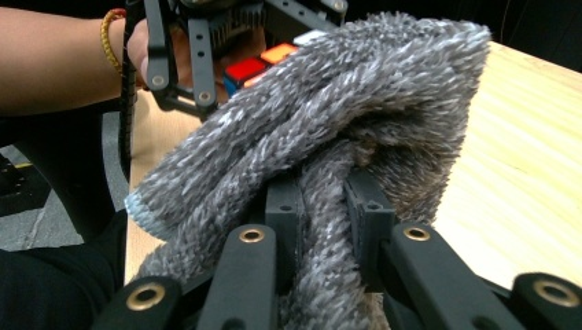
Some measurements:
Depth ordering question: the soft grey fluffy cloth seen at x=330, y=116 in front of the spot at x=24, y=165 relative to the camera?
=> Yes.
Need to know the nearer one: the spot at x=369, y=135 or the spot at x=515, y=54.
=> The spot at x=369, y=135.
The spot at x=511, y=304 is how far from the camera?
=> About 2.2 in.
